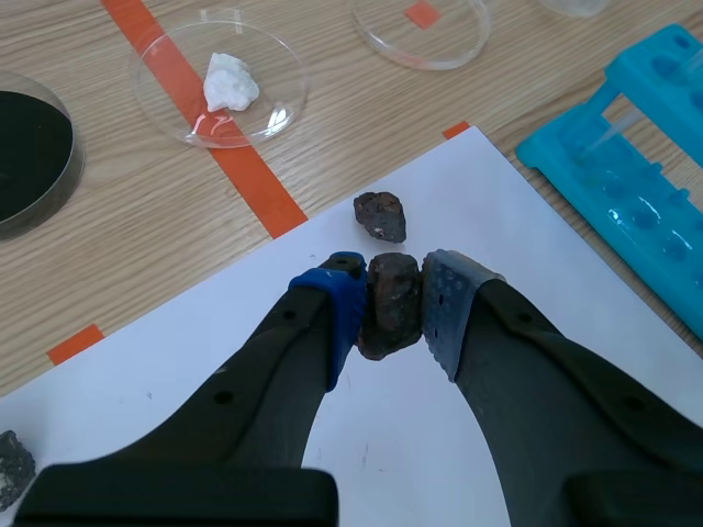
> Locate the paper and estimate the distance from the camera (cm).
(144, 384), 16.9 cm
> Give a pixel on any mineral, and its distance along the optical axis in cm.
(392, 321), 14.6 cm
> Find a bare dish and give the pixel.
(423, 22)
> Find a powder dish and give the pixel.
(22, 154)
